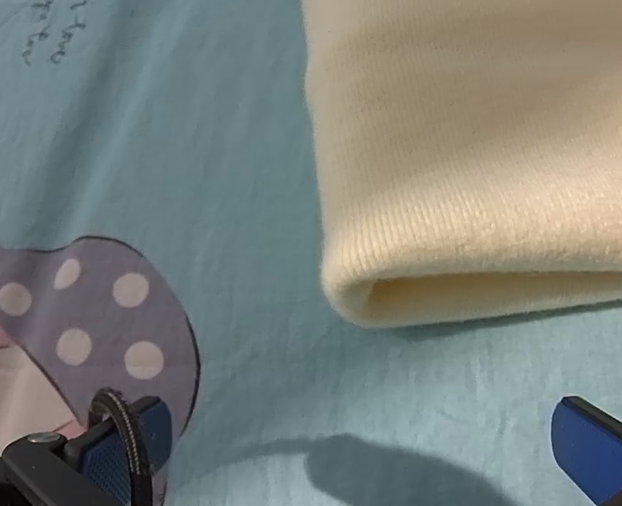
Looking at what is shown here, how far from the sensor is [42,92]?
301 mm

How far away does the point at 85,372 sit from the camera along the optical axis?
0.690 feet

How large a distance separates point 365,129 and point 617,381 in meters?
0.12

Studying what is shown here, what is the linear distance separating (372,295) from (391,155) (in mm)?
43

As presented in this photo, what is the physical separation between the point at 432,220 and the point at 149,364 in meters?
0.11

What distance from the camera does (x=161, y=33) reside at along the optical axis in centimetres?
31.2

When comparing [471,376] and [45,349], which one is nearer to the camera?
[471,376]

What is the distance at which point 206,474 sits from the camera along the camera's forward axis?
0.19 m

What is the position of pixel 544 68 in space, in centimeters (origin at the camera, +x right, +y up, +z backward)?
(8.2, 6.6, -19.5)

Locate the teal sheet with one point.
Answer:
(117, 145)

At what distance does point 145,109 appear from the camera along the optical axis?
27.9 centimetres

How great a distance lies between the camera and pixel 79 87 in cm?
29.7

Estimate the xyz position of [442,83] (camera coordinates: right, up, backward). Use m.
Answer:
(0.044, 0.057, -0.194)

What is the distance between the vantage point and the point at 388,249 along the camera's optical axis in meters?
0.17

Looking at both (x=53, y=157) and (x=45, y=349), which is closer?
(x=45, y=349)

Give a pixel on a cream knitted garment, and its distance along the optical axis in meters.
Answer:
(557,105), 0.190 meters

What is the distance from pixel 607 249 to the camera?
0.541ft

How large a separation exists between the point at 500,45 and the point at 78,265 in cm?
18.5

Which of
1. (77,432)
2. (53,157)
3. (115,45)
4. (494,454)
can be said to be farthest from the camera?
(115,45)
